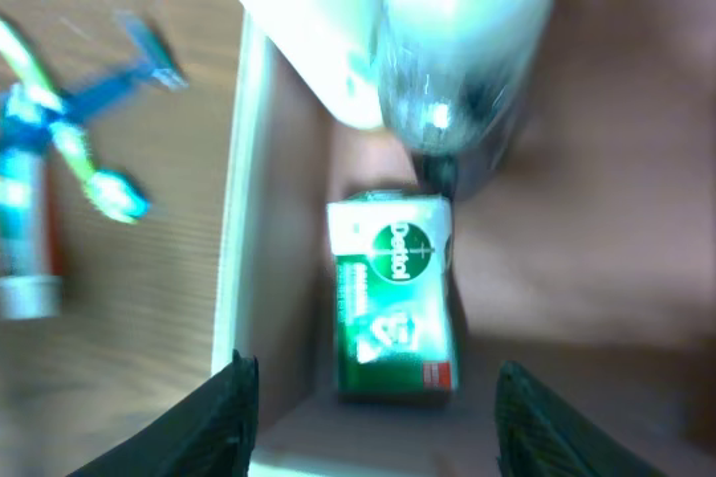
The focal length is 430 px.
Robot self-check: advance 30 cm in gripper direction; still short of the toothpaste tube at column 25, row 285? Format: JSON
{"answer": false}

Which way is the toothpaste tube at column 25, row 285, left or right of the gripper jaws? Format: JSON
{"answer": "left"}

